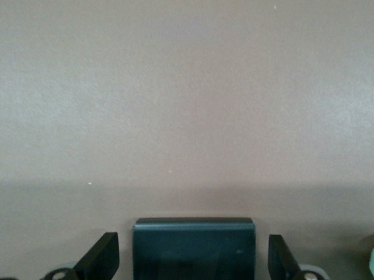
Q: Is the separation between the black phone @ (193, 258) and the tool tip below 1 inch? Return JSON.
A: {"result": true}
